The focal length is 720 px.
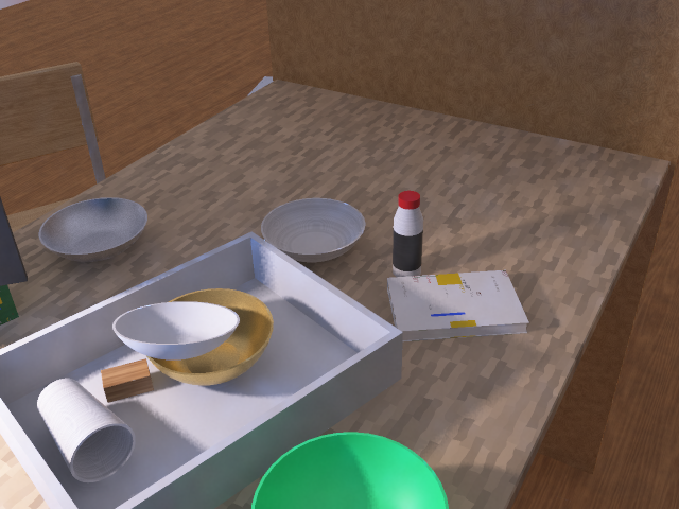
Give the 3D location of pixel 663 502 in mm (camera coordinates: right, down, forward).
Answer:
(788, 602, 1763)

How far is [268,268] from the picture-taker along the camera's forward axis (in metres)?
1.020

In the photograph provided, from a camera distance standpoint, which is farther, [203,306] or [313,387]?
[203,306]

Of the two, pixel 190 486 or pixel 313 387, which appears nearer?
pixel 190 486

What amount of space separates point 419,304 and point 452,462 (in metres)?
0.250

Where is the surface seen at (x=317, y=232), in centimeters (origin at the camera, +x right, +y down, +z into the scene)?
(-3.5, -3.5, 115.8)

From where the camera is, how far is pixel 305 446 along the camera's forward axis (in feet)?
2.424

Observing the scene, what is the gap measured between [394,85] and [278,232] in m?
0.571

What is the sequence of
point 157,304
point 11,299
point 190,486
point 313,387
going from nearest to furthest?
point 190,486
point 313,387
point 157,304
point 11,299

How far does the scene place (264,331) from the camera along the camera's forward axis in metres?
0.915

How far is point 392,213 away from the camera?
3.961 ft

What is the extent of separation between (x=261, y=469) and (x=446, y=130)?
0.889 metres

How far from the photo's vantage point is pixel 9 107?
1903 mm

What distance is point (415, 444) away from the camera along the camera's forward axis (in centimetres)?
80.7

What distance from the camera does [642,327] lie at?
7.509 ft

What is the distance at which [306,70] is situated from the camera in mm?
1657

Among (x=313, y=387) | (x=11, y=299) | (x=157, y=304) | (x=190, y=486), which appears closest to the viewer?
(x=190, y=486)

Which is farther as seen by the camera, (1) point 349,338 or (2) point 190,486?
(1) point 349,338

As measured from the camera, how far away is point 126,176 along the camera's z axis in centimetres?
133.8

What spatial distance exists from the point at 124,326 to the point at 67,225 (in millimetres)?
372

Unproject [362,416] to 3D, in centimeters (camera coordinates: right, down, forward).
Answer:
(2.7, 18.8, 84.3)

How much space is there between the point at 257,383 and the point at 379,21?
901 mm

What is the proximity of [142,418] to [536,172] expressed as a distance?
821mm
